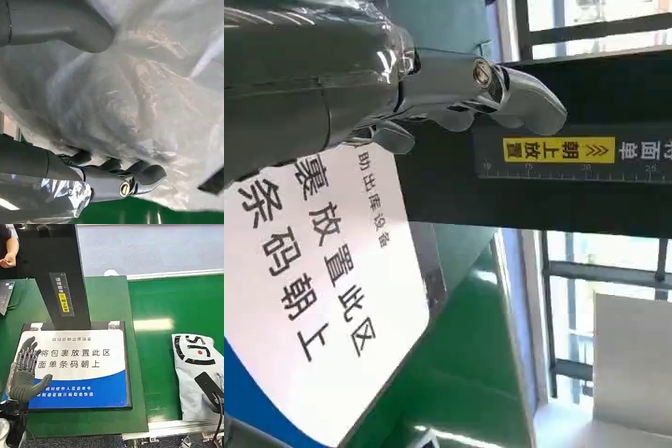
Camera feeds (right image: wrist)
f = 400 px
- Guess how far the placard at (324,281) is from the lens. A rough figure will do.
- 0.33 meters.
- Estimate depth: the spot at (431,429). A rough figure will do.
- Its depth is about 0.51 meters.
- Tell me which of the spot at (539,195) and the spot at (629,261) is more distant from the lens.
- The spot at (629,261) is more distant.
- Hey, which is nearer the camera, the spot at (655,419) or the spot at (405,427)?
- The spot at (405,427) sits closer.
